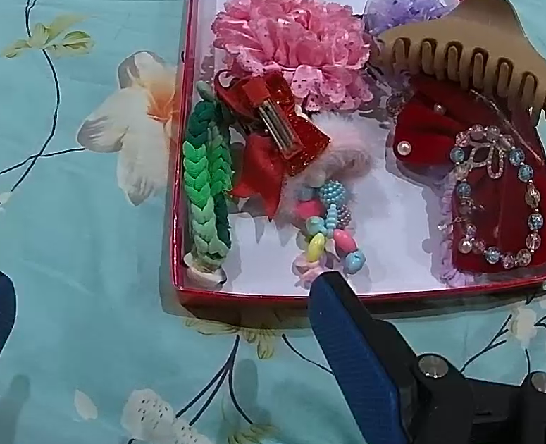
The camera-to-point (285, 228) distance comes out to 218 mm.
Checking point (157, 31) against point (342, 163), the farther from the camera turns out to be point (157, 31).
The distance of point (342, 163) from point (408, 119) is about 63 mm.
